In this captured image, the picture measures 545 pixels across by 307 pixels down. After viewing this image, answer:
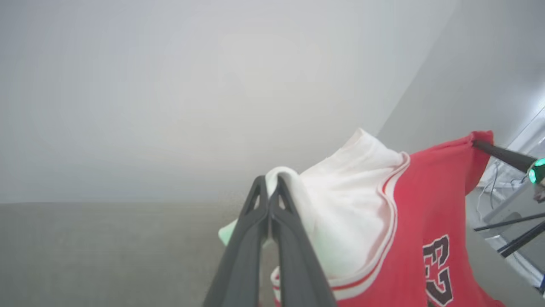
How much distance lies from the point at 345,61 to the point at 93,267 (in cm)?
55.3

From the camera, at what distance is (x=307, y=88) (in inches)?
19.46

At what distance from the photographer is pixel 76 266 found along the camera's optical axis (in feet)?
0.713

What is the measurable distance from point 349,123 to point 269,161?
246mm

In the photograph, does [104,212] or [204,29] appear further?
[204,29]

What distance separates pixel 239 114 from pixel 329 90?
0.742ft

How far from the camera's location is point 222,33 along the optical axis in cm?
39.5

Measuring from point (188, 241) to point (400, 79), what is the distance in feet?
1.925

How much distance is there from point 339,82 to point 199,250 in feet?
1.478

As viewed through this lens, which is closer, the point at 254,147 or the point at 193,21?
the point at 193,21

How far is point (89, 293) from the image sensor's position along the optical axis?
0.200 metres

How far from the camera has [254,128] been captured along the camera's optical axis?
523mm

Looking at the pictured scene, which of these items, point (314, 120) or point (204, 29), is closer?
point (204, 29)

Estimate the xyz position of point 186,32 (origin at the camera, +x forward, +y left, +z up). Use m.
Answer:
(0.381, 0.159, 0.211)

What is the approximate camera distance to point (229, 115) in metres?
0.487

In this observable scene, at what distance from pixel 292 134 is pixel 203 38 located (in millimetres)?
303

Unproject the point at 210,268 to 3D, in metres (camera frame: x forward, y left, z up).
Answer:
(0.256, 0.078, -0.153)

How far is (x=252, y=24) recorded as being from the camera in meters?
0.397

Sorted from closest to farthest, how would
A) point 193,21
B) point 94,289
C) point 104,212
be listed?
point 94,289 → point 104,212 → point 193,21

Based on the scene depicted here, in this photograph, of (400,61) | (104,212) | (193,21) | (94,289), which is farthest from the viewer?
(400,61)

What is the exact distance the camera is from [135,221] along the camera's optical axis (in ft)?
0.941

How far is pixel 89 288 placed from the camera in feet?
0.669

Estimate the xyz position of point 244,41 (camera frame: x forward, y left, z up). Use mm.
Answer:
(412, 56, 207)
